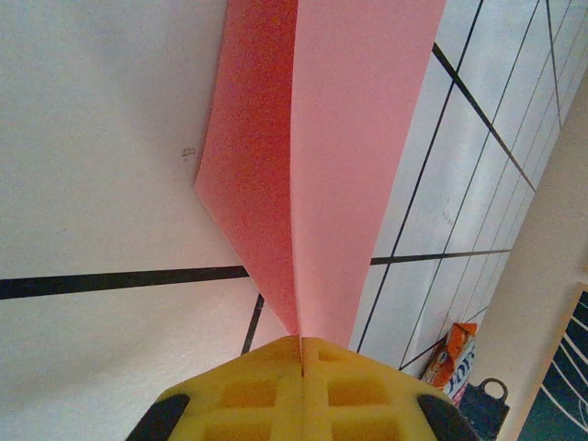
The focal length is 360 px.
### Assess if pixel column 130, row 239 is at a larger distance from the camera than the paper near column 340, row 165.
No.

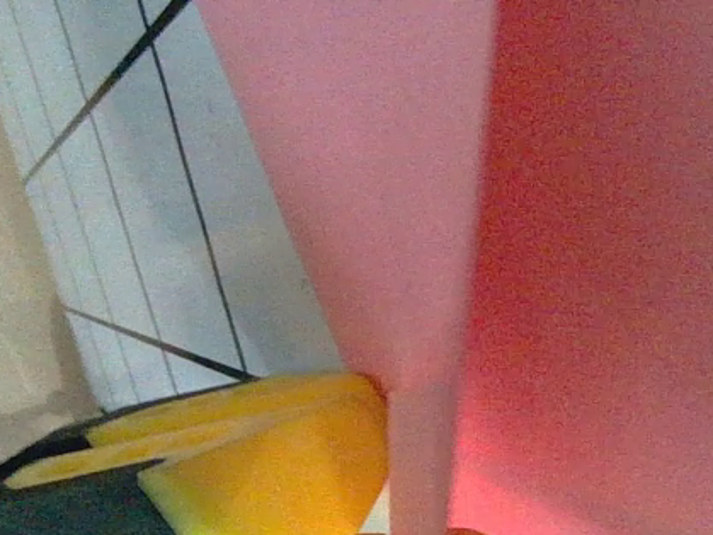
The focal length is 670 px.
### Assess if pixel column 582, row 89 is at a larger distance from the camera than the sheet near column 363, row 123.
No.

